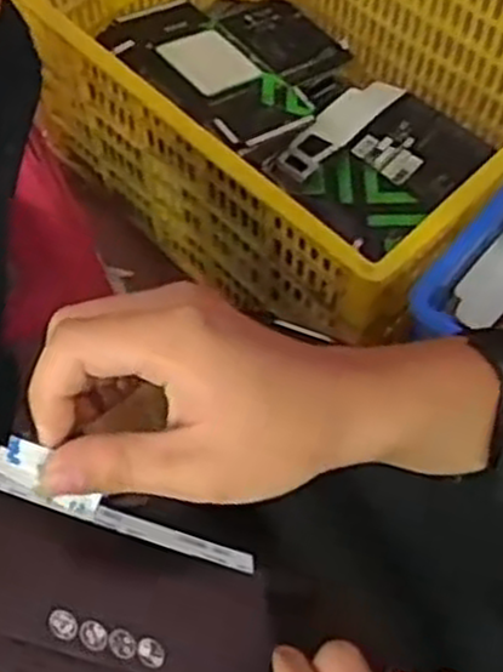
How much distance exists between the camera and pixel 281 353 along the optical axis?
0.369m

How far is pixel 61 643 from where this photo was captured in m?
0.322

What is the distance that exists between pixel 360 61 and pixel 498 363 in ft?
4.041

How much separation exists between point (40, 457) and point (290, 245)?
748 mm

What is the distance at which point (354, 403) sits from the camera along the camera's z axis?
0.374 m

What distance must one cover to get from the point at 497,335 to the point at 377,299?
625 millimetres

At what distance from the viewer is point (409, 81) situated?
1492mm

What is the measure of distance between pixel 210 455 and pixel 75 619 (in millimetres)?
74

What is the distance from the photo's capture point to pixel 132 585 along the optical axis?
0.357 m

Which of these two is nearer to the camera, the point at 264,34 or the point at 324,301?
the point at 324,301

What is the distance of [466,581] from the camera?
24.88 inches

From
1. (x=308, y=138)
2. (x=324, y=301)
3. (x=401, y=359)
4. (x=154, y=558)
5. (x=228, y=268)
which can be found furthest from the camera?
(x=308, y=138)

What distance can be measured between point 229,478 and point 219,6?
136.1cm

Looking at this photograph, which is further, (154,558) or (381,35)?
(381,35)

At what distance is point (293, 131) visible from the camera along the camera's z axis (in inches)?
57.43

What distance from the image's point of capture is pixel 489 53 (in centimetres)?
131.5

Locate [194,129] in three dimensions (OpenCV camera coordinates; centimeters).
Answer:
(-6.4, -23.4, 102.8)

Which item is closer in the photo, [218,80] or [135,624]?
[135,624]

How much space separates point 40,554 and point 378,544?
35.6 cm

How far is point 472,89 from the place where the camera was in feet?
4.590

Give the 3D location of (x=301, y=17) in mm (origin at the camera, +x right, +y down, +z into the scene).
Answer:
(87, -555, 1569)

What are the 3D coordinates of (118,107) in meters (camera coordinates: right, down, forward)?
(-0.175, -0.300, 1.184)

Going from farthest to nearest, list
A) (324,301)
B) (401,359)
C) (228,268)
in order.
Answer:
(228,268), (324,301), (401,359)
